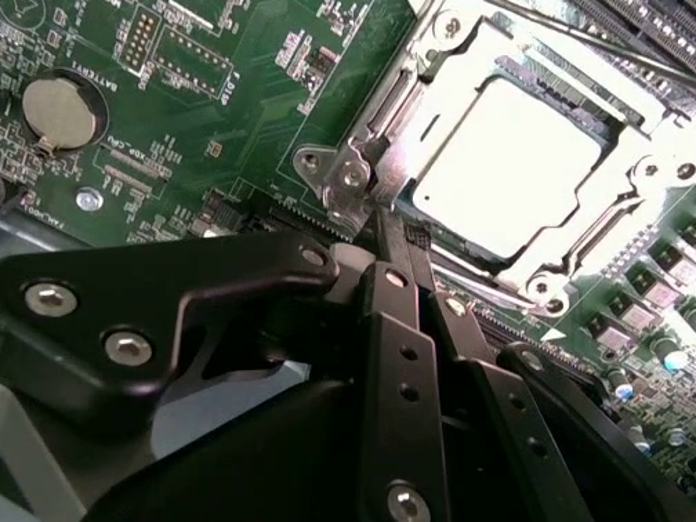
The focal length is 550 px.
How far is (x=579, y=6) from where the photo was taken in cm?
13.6

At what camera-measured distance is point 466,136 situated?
148mm

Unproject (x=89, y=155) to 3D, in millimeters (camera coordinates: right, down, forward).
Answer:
(-77, -31, 163)

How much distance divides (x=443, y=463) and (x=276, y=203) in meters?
0.111

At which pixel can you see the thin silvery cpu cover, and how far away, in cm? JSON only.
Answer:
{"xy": [445, 64], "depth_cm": 13.9}

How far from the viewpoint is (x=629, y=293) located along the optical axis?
0.585ft

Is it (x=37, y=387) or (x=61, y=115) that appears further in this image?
(x=61, y=115)

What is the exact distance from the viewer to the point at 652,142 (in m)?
0.149

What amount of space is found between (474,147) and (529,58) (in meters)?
0.026

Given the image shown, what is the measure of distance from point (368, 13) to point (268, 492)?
0.391 feet

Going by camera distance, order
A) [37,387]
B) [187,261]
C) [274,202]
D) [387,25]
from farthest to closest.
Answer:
[274,202], [387,25], [187,261], [37,387]

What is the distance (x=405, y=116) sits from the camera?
0.147 metres

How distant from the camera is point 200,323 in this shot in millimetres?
90

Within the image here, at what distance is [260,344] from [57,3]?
0.108 meters

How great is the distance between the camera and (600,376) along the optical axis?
19.7 centimetres

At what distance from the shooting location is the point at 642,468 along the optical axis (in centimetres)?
9.1

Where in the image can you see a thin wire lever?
[572,31]

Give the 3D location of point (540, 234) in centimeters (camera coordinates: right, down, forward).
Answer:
(5.7, -0.8, 16.2)

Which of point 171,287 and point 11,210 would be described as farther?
point 11,210

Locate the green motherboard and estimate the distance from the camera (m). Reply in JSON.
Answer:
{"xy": [188, 69], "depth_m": 0.149}
